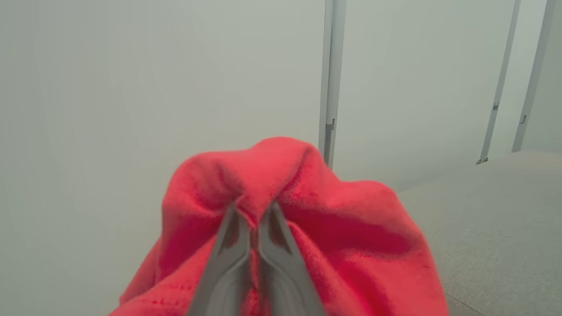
depth offset pixel (474, 128) relative to pixel (314, 53): 60.5 cm
nearest to cam (pixel (264, 228)|pixel (125, 136)): Pixel (264, 228)
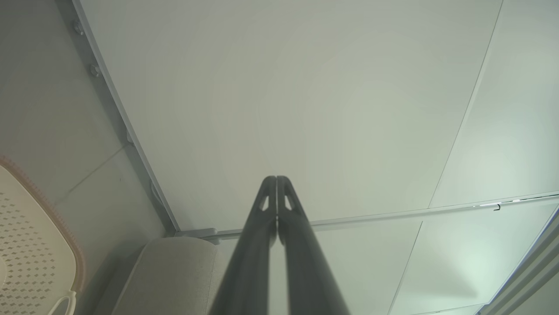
depth offset pixel (143, 237) relative to pixel (262, 22): 25.8 cm
nearest to cam (pixel (355, 93)|pixel (50, 232)): Pixel (50, 232)
